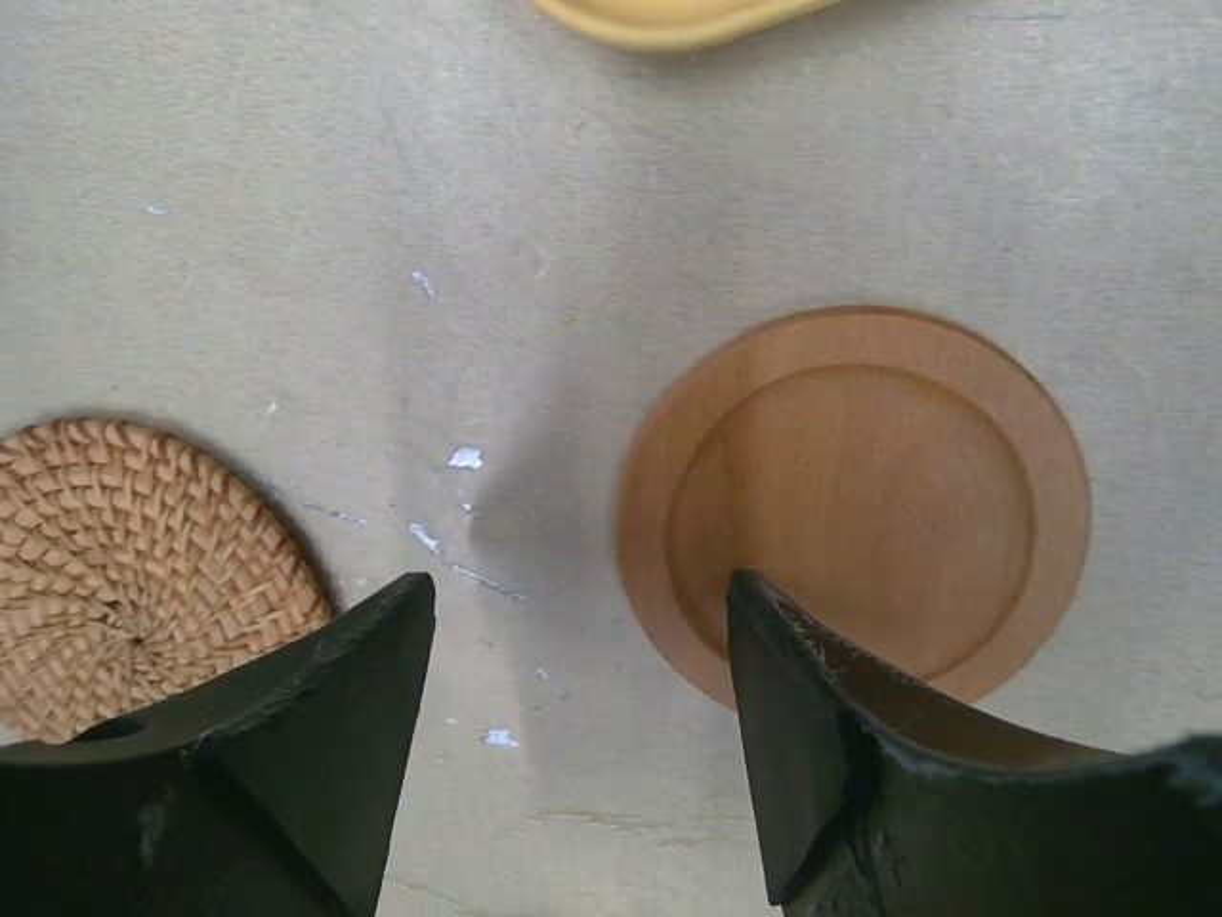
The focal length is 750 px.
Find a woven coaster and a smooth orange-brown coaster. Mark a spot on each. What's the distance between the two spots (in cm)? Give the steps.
Woven coaster: pixel (149, 574), depth ≈ 17.4 cm
Smooth orange-brown coaster: pixel (860, 453), depth ≈ 14.3 cm
Difference across the image ≈ 16.0 cm
Depth difference = 17.4 - 14.3 = 3.1 cm
Distance = √(difference across the image² + depth difference²) = √(16.0² + 3.1²) = 16.3 cm
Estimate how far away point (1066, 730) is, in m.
0.158
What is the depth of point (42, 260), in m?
0.158
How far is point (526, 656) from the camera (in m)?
0.171
